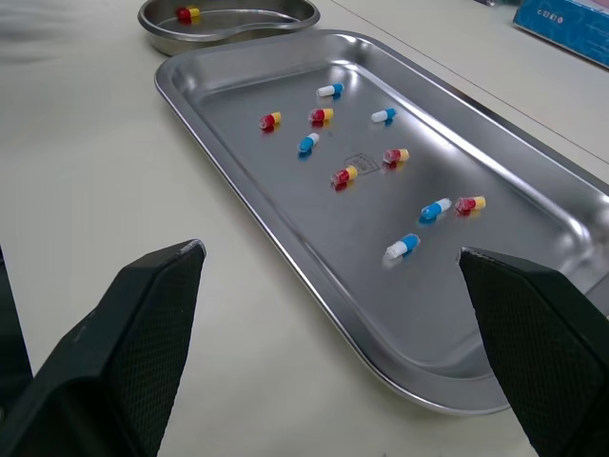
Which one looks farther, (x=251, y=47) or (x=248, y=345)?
(x=251, y=47)

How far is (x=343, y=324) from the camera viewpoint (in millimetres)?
148

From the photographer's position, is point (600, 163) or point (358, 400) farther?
point (600, 163)

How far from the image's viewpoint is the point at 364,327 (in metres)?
0.148

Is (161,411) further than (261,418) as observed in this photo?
No

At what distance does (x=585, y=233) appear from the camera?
0.759ft

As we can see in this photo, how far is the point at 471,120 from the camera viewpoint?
28.2 centimetres

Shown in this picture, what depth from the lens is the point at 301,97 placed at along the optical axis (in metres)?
0.304

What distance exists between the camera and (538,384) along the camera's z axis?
69 mm

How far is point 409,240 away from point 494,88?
0.794 feet

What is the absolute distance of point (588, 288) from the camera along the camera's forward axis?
0.192m

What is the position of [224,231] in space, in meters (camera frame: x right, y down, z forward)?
(-0.044, 0.001, 0.206)

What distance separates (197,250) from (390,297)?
0.393 feet

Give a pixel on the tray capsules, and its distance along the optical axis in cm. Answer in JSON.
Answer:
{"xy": [344, 175], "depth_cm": 23.8}

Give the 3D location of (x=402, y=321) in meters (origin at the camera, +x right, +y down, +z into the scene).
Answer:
(0.048, 0.044, 0.180)

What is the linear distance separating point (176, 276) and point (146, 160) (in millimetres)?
180

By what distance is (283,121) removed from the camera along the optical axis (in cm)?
27.9

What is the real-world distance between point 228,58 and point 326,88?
84mm
